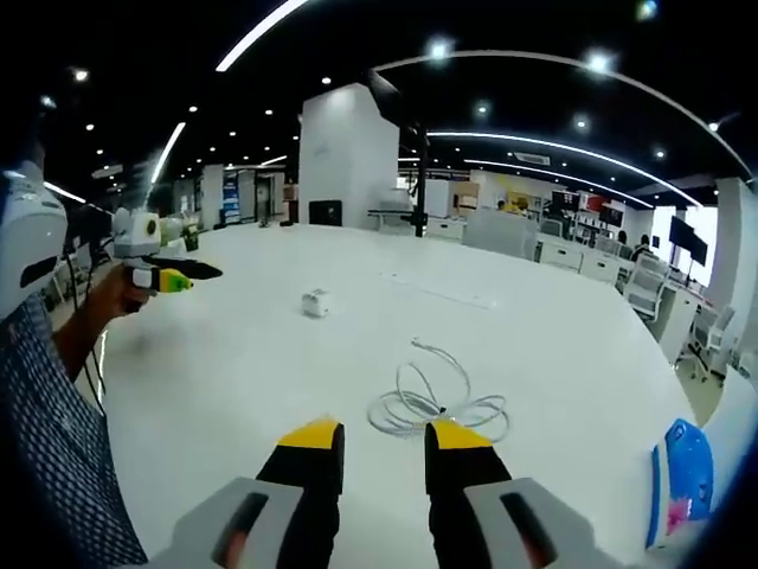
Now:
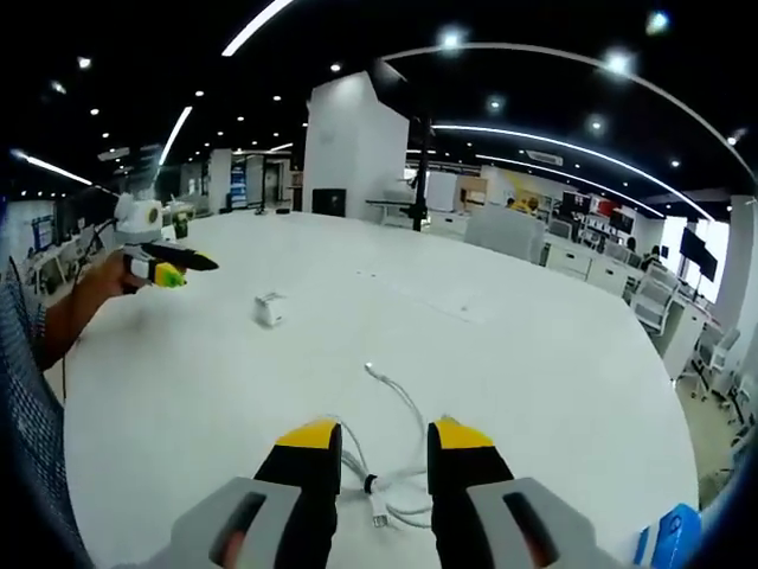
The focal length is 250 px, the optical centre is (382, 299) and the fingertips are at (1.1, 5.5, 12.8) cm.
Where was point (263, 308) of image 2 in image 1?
[312, 302]
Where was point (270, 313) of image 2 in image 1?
[319, 305]
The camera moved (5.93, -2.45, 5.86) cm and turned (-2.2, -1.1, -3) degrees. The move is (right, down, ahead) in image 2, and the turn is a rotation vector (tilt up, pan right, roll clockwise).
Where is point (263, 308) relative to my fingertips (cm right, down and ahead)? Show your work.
Same point in image 1: (312, 302)
Lens distortion: too large to triangulate
Depth by eye ~ 32.0 cm
Right of the camera ~ -16.5 cm
Down from the camera ~ 1.3 cm
Offset = (right, down, depth) - fingertips = (-16.5, 1.3, 32.0) - (1.1, 5.5, 12.8) = (-17.6, -4.2, 19.2) cm
If I closed now, would that point be between the fingertips? no
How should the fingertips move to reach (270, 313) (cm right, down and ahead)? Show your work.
Same point in image 1: (319, 305)
Lens distortion: too large to triangulate
Depth by eye ~ 31.4 cm
Right of the camera ~ -15.1 cm
Down from the camera ~ 1.9 cm
Offset = (right, down, depth) - fingertips = (-15.1, 1.9, 31.4) - (1.1, 5.5, 12.8) = (-16.2, -3.6, 18.6) cm
If I closed now, would that point be between the fingertips? no
